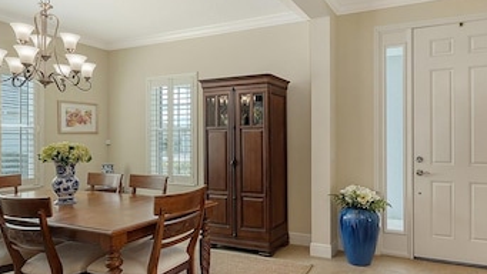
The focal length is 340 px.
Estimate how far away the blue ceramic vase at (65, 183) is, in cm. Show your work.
Opposite edges: (67, 163), (62, 205)
True size ≈ 32.9 cm
Size in the image = sqrt((67 - 62)^2 + (205 - 163)^2) = 42 px
Depth = focal length * true size / size in the image = 340 * 32.9 / 42 = 266.3 cm
